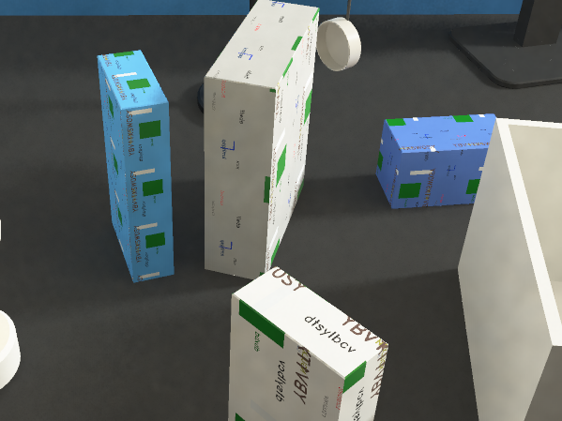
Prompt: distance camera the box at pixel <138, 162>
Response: 68.2 cm.

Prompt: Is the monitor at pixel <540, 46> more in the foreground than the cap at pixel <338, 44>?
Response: Nope.

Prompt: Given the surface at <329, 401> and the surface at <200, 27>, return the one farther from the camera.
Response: The surface at <200, 27>.

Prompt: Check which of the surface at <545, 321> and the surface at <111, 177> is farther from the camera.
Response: The surface at <111, 177>.

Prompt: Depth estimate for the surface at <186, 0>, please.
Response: 120.9 cm.

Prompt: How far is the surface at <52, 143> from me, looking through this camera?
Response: 93.5 cm.

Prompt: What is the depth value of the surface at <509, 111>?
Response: 104.9 cm.

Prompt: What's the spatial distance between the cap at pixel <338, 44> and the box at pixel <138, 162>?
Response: 27.9 cm.

